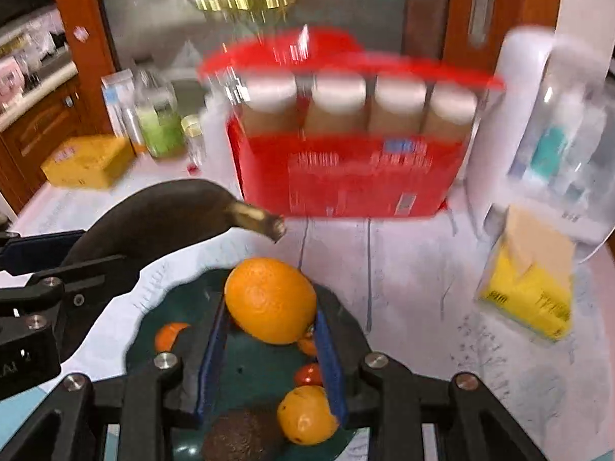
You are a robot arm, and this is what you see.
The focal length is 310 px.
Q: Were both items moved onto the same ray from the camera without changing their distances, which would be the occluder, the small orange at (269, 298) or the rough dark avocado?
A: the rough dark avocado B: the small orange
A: B
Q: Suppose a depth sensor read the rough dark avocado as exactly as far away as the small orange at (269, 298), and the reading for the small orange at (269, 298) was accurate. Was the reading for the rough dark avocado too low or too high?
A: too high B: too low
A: B
